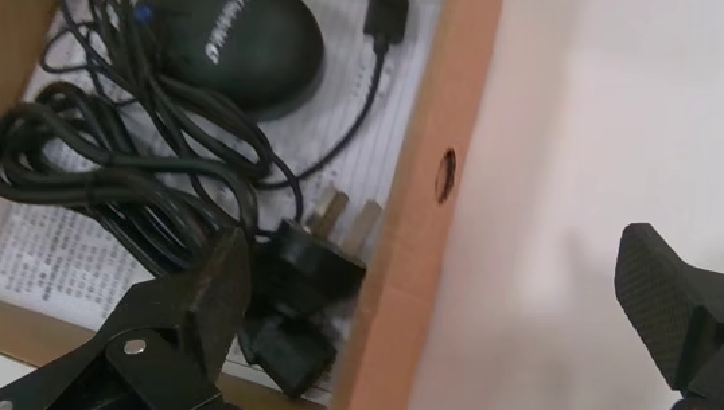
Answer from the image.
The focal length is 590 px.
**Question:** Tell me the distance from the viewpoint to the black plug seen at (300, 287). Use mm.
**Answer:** 200 millimetres

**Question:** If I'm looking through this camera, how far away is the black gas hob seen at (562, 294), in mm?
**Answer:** black gas hob not visible

